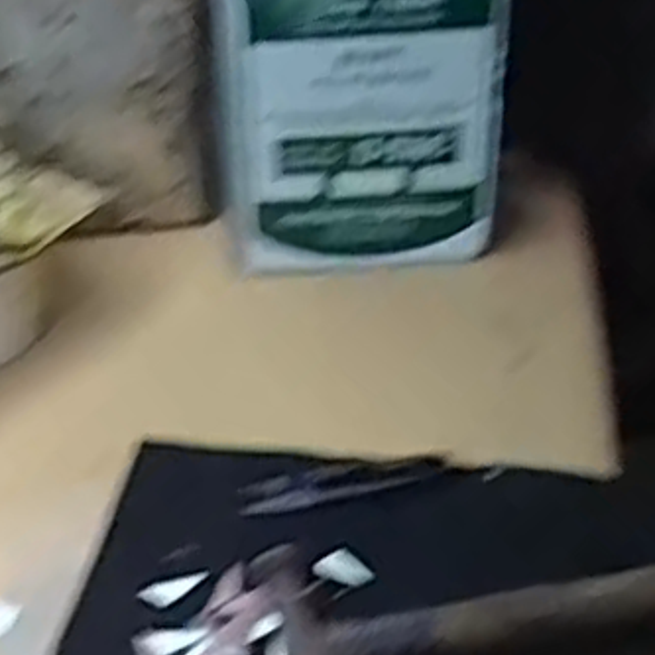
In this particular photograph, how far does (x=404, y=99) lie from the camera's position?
65.5cm

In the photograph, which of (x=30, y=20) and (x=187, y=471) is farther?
(x=30, y=20)

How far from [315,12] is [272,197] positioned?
11.0cm

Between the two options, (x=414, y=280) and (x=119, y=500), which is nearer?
(x=119, y=500)

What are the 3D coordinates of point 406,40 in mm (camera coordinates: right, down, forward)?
(41, -149, 634)

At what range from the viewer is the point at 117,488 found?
57.0 cm

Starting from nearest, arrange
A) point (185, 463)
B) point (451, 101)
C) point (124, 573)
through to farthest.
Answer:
point (124, 573) → point (185, 463) → point (451, 101)

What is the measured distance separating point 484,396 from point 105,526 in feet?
0.70

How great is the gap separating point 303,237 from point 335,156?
0.178ft

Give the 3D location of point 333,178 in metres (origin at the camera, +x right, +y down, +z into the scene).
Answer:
(0.003, -0.084, 0.682)

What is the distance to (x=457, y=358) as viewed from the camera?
2.204 feet

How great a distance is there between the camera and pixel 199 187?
0.74 metres

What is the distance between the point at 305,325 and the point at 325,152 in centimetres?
10.1

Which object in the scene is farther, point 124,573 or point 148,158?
point 148,158

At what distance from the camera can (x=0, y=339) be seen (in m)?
0.66

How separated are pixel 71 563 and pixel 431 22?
32.7 centimetres

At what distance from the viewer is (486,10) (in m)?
0.64

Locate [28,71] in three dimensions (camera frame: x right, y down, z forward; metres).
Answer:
(-0.169, -0.144, 0.676)

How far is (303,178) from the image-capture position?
0.68 meters

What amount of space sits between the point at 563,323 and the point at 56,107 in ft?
1.01

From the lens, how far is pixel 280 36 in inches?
24.77

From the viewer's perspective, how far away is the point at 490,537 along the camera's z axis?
0.54 m

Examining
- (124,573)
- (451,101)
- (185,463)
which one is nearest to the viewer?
(124,573)
